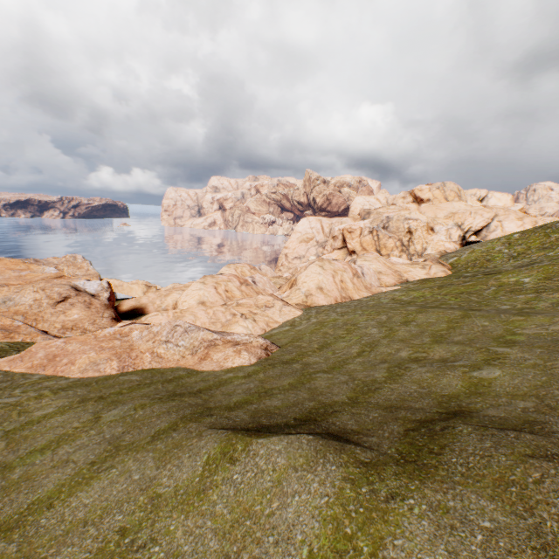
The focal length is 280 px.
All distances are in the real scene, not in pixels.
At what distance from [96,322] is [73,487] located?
2883 cm

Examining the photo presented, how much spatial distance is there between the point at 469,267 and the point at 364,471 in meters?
59.0

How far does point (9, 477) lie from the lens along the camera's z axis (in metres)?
8.07

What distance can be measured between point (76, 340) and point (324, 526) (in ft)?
72.0

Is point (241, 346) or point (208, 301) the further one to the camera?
point (208, 301)

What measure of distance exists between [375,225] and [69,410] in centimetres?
7439

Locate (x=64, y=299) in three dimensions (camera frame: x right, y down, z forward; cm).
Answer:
(-2475, 226, 3212)

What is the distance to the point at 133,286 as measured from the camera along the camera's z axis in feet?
196

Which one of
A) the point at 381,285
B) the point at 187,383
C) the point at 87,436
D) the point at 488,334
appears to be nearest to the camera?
the point at 87,436

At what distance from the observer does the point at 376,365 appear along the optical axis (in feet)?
48.1

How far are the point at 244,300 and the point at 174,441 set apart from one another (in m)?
22.2

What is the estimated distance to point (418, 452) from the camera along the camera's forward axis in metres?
6.02

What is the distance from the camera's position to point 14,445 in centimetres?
977

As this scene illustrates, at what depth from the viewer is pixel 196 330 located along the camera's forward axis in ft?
65.8

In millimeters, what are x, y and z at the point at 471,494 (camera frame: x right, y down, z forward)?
(3114, 3496, 4539)

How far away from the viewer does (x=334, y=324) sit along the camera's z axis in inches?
950

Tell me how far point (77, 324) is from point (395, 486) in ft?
116

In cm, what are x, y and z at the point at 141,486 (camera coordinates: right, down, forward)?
(-320, 480, 647)

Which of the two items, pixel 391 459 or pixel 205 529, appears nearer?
pixel 205 529

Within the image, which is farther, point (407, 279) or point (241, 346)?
point (407, 279)

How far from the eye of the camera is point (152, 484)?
6.43 meters

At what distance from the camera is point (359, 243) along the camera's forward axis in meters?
76.4

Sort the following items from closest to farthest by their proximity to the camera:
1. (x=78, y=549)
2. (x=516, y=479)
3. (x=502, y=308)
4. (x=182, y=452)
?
(x=516, y=479) → (x=78, y=549) → (x=182, y=452) → (x=502, y=308)
